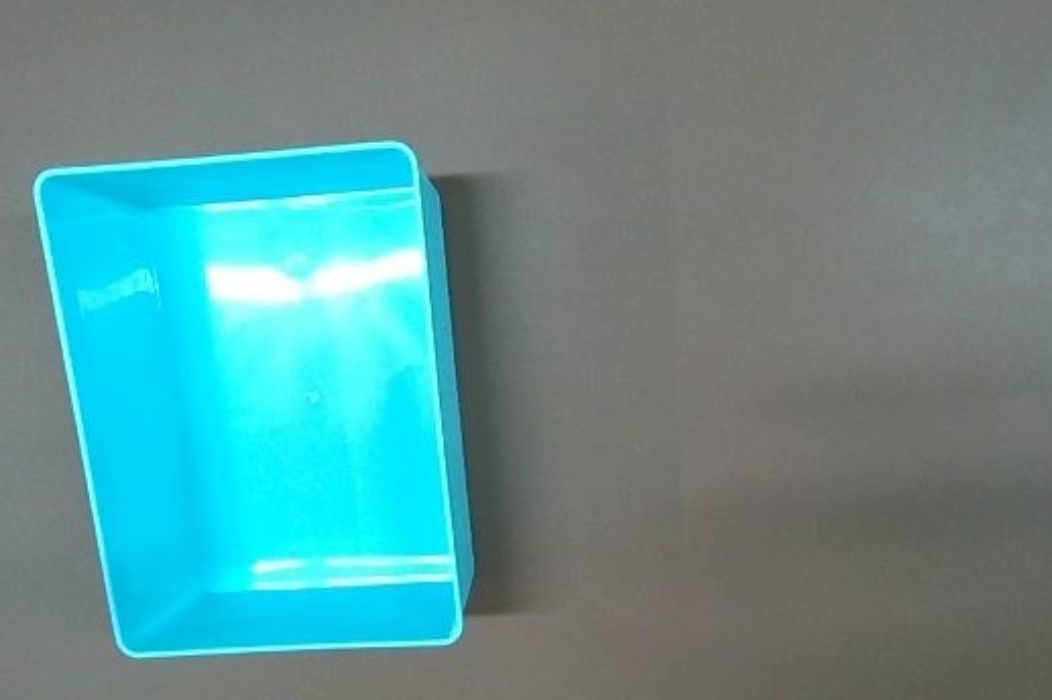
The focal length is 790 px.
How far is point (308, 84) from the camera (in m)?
0.563
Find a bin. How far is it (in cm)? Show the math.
Location: (442, 393)
Edges: (234, 154), (280, 651)
Span in pixels = sqrt((280 - 234)^2 + (651 - 154)^2) = 499 px
Physical span: about 32.3 cm
Distance from the camera = focal length * physical span / span in pixels = 790 * 32.3 / 499 = 51.1 cm
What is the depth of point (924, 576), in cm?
61.4
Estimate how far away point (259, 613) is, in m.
0.591
